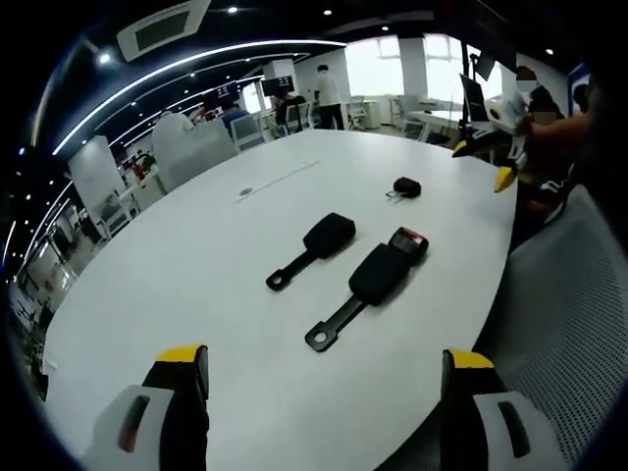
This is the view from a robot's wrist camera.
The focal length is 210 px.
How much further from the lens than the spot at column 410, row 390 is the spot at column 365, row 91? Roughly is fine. Depth difference is 3353 millimeters.
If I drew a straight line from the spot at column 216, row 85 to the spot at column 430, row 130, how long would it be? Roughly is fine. My estimate is 4379 millimeters.
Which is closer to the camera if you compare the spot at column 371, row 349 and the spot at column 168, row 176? The spot at column 371, row 349 is the nearer one.
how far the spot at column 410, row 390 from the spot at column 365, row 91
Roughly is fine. About 4977 millimeters apart.
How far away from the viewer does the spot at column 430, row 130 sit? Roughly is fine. 1794 millimeters.
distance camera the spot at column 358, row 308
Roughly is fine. 235 millimeters from the camera.
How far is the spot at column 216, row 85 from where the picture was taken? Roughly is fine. Close to 3032 millimeters.
